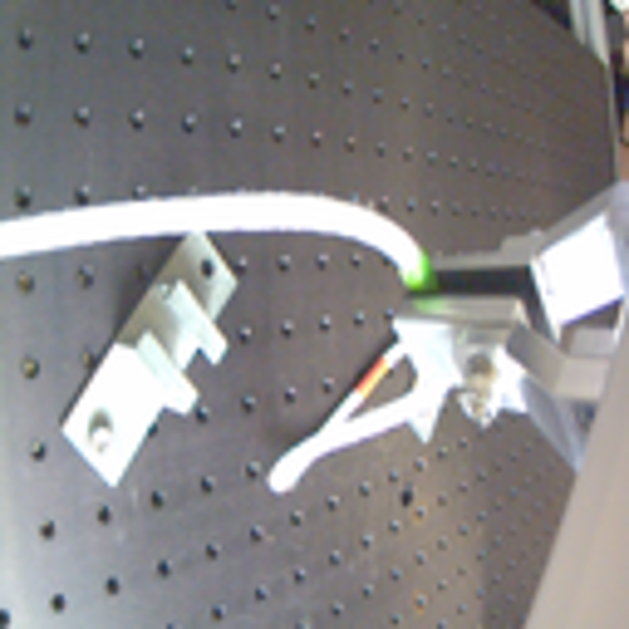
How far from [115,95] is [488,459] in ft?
1.032

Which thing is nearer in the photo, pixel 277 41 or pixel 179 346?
pixel 179 346

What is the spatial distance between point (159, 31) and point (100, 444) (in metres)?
0.137

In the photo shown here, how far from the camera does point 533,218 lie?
0.418m

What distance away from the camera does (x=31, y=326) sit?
180 mm

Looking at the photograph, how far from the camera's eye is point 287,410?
255mm

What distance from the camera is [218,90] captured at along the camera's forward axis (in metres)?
0.232

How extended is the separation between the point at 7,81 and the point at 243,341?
0.446 feet

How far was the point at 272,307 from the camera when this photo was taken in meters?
0.250

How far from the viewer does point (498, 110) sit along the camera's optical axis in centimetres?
38.5

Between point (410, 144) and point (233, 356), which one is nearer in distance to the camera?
point (233, 356)

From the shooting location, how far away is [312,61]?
0.874ft

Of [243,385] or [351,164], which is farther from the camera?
[351,164]

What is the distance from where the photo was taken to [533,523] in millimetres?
417

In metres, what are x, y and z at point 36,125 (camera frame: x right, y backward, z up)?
(-0.108, -0.180, 0.056)

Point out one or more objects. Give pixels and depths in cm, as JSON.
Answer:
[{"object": "clip", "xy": [154, 361], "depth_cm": 18.5}]

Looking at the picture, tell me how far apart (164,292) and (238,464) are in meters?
0.075

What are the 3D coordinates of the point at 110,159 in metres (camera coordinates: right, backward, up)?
(-0.083, -0.200, 0.048)
